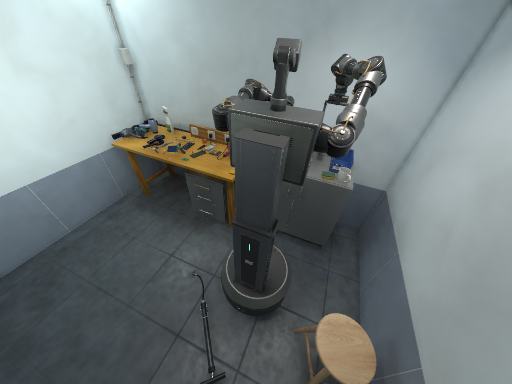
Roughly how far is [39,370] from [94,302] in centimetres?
38.6

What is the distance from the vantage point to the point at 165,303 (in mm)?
1442

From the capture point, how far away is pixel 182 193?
2.419 m

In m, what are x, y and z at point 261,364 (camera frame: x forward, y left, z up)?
(1.204, -0.036, -1.114)

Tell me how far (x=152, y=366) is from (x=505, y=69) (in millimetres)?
2421

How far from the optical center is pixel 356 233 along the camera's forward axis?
2065mm

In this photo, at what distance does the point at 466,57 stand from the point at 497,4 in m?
0.215

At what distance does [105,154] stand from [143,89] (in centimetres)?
82.9

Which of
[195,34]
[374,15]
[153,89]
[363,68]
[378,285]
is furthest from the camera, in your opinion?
[153,89]

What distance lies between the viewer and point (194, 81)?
1.793m

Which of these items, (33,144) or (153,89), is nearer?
(33,144)

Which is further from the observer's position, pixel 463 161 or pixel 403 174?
pixel 403 174

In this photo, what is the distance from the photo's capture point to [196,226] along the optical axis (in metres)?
2.024

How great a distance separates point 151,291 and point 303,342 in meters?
1.217

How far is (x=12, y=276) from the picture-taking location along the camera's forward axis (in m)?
1.534

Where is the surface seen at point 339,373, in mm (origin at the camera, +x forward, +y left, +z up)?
(862, -386, -839)

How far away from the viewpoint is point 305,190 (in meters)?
1.518

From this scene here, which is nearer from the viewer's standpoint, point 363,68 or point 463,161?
point 363,68

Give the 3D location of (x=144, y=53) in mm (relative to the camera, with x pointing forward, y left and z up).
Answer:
(1824, 1092, 1356)

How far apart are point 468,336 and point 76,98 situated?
2837mm

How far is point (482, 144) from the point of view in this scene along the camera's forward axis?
82.1cm

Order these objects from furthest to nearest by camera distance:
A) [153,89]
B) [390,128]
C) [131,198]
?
[131,198]
[153,89]
[390,128]

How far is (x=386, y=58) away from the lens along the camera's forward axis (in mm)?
1195
